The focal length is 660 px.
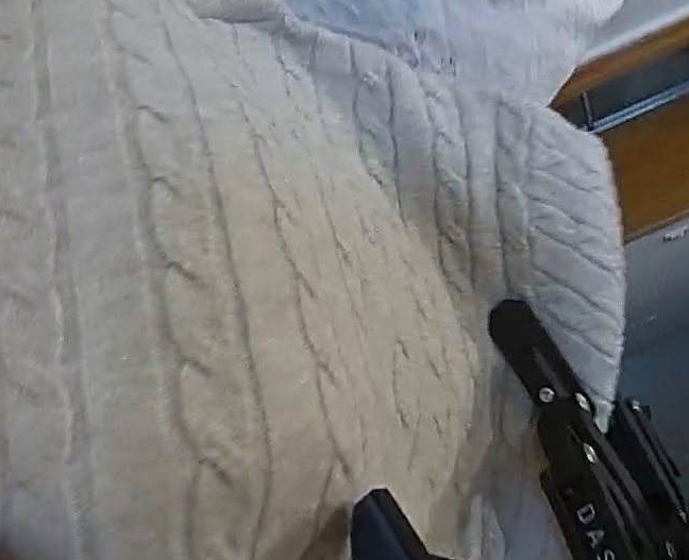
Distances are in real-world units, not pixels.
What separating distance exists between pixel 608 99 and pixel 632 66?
0.894 meters

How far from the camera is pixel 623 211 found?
1580mm

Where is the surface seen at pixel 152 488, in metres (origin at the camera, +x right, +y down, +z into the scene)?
(-0.032, 0.036, 0.104)

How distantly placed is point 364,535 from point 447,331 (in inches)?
4.18

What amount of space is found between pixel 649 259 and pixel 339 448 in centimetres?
193.8

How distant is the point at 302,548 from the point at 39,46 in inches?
4.98

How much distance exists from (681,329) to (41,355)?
4.715m

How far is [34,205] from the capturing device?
0.120 metres

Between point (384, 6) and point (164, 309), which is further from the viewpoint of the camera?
point (384, 6)

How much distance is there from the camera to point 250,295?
12.9 cm

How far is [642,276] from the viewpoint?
202.6cm

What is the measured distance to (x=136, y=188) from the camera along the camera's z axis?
0.408 ft

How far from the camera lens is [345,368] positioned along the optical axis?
0.144 metres

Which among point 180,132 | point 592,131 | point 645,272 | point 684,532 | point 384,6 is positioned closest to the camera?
point 180,132

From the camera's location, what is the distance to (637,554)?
16.8 centimetres

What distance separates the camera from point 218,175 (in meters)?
0.137

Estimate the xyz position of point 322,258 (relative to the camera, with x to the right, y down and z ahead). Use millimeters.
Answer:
(-5, -5, 155)

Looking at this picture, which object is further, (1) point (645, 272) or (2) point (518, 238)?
(1) point (645, 272)

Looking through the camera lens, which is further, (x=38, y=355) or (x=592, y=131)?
(x=592, y=131)

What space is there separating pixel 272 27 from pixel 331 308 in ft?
0.386

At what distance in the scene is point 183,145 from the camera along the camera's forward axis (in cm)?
13.5

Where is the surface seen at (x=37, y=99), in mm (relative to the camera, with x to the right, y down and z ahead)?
(-65, -42, 129)

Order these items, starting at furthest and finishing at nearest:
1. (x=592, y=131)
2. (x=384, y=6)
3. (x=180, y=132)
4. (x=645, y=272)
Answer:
(x=645, y=272)
(x=592, y=131)
(x=384, y=6)
(x=180, y=132)
